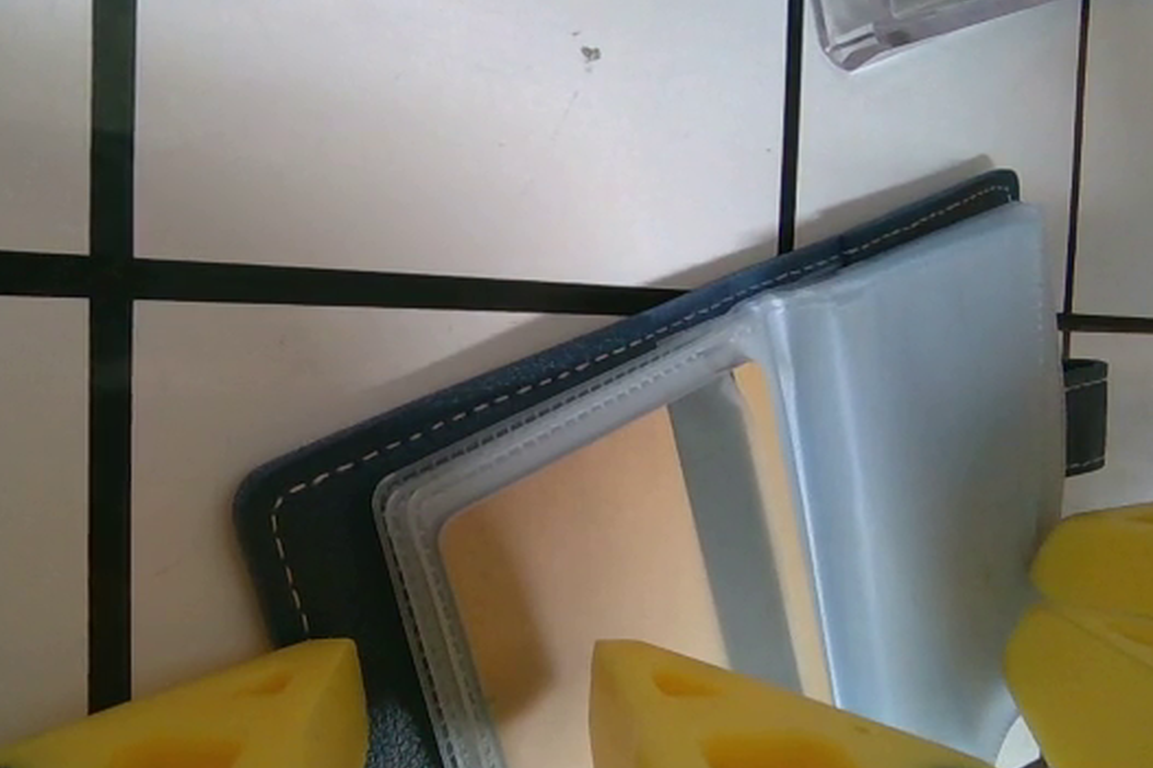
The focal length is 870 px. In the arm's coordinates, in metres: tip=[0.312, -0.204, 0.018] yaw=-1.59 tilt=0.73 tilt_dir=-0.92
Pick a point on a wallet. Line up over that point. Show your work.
Wallet: at (786, 478)
Where the gripper would land: (463, 673)
Gap right in the picture ≈ 0.057 m
Gap up in the picture ≈ 0.017 m
Picture right, in the arm's axes = (cos(yaw), sin(yaw)) = (cos(-1.59), sin(-1.59)) = (-0.019, -1.000)
Picture up, in the arm's axes = (-sin(yaw), cos(yaw)) = (1.000, -0.019)
Move = gap right × picture right + gap up × picture up = 0.057 × (-0.019, -1.000) + 0.017 × (1.000, -0.019) = (0.016, -0.057) m
New position = tip + move = (0.312, -0.204) + (0.016, -0.057) = (0.328, -0.261) m
Length of the move = √(0.016² + (-0.057)²) = 0.059 m
Lined up to begin with (within 0.02 m)? 0.059 ≥ 0.02, so no
